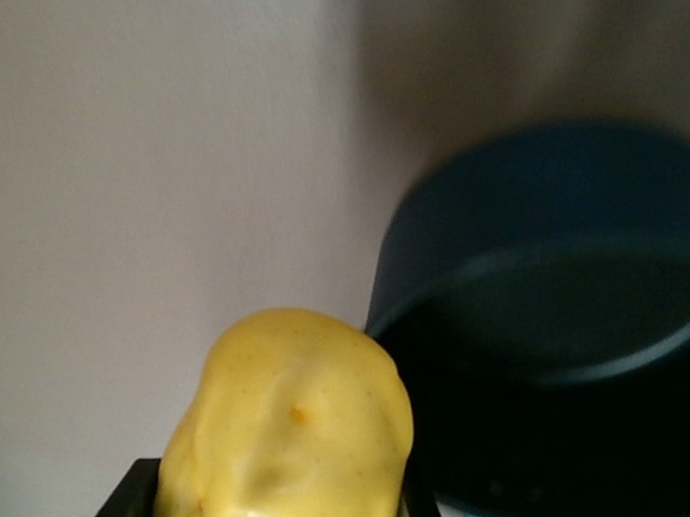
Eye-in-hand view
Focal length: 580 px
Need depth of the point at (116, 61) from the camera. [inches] ~9.3 inches
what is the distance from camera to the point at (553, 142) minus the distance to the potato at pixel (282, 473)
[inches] ~3.6 inches
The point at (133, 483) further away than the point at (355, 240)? no
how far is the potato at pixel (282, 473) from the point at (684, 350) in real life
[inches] ~8.8 inches
